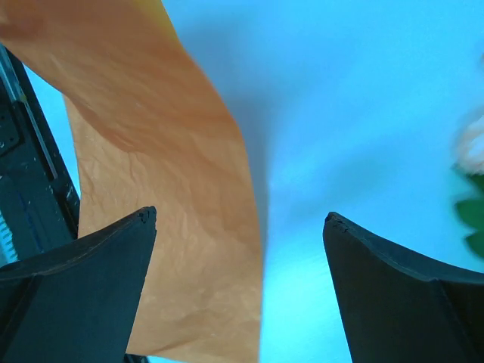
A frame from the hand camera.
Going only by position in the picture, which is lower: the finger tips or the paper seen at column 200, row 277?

the paper seen at column 200, row 277

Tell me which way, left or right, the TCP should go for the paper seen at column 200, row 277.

left

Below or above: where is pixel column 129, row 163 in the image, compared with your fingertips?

above

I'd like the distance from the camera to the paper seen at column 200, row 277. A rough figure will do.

15 inches

